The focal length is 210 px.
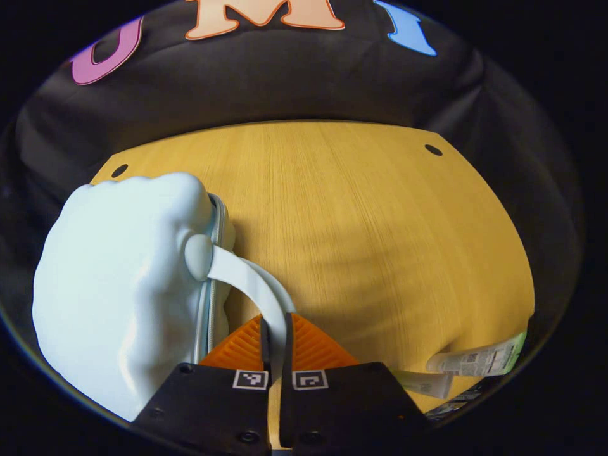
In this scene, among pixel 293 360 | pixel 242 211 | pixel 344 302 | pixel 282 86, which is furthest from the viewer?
pixel 282 86

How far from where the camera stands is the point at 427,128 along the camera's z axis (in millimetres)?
489

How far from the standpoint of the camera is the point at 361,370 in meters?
0.067

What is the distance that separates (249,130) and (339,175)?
263 mm

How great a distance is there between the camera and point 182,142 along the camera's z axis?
1.303 ft

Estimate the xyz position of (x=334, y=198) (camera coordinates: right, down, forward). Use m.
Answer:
(0.048, -0.051, 0.306)

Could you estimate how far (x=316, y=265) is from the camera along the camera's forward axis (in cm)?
24.2

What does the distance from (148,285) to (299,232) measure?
0.643 feet

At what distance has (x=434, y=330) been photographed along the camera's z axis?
19.3cm

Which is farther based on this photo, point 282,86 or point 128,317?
point 282,86

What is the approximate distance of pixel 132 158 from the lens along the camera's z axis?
37.2cm

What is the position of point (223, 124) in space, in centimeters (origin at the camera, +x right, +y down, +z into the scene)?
(-19.6, -30.5, 42.7)

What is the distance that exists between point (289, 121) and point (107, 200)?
449 millimetres

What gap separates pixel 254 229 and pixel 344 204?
0.139 m

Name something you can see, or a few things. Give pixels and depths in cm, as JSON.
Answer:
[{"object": "light wooden table", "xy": [370, 228], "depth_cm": 27.7}]

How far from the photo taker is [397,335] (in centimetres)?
19.2

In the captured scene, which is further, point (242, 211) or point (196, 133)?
point (196, 133)

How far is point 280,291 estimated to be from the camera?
0.155m
